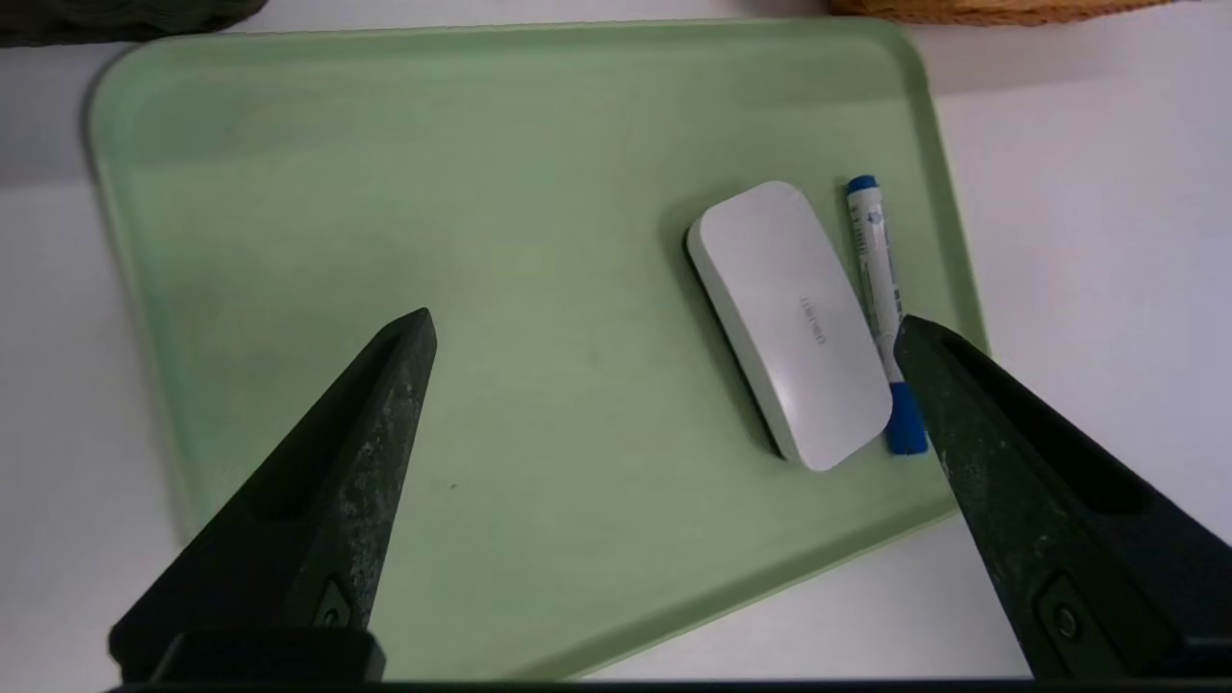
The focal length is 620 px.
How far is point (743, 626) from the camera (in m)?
0.290
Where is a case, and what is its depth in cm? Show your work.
Pixel: (788, 323)
Edge pixels: (736, 196), (853, 452)
Size in pixels = sqrt((853 - 736)^2 + (452 - 196)^2) = 281 px
Real size: about 12.9 cm
Distance from the camera = focal length * real size / size in pixels = 620 * 12.9 / 281 = 28.5 cm
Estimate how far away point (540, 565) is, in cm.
25.8
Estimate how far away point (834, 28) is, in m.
0.329
